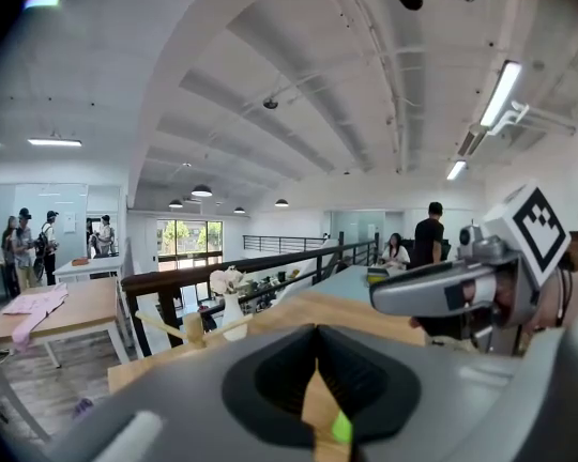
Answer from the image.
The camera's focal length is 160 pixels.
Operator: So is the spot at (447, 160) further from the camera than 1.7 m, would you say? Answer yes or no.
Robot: Yes.
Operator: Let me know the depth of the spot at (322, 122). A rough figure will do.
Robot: 3.3 m.
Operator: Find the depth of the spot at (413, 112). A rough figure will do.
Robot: 2.2 m.
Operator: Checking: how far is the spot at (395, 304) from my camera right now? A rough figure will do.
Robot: 0.1 m.
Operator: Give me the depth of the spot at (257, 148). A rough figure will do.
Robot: 4.6 m.
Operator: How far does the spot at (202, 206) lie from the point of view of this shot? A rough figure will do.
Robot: 6.4 m.
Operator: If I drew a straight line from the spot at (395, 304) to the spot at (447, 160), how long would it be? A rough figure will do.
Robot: 5.8 m.
